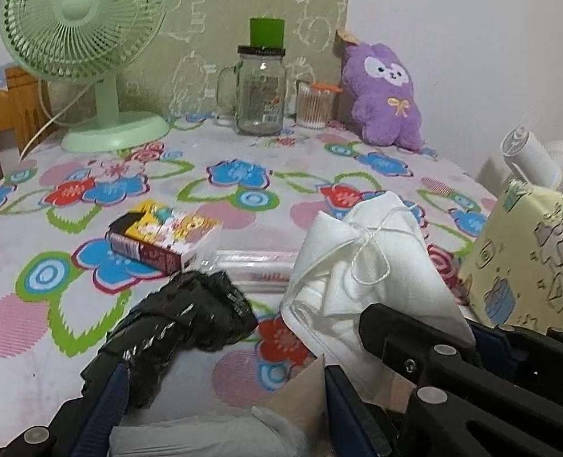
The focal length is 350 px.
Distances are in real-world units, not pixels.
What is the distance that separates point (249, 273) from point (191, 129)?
388mm

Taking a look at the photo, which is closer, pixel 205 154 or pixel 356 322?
pixel 356 322

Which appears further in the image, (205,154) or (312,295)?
(205,154)

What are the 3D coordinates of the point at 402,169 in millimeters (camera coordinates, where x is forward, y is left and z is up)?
(482, -176, 88)

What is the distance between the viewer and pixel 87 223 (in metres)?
0.277

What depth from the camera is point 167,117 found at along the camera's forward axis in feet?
1.948

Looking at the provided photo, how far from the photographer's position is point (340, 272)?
0.126 meters

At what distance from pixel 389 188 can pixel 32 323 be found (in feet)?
1.264

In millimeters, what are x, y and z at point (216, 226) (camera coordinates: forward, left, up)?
(251, 46, 1)

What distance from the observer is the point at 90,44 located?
33.3 centimetres

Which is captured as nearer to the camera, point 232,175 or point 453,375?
point 453,375

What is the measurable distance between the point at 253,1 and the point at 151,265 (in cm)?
53.5

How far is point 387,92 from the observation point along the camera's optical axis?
0.552 m

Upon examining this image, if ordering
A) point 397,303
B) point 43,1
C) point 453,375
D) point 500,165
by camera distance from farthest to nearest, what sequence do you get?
1. point 500,165
2. point 43,1
3. point 397,303
4. point 453,375

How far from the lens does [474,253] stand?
233mm

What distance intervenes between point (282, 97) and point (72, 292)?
1.372ft

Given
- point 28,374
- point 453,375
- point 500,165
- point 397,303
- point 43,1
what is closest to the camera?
point 453,375

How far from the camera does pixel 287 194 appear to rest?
1.176 ft

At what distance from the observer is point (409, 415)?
0.061 m

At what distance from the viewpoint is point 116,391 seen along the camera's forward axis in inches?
3.49

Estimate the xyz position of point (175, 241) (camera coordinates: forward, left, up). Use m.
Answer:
(0.229, 0.071, -0.008)

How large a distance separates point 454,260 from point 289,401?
25.2 cm

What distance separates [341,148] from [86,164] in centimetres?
35.9
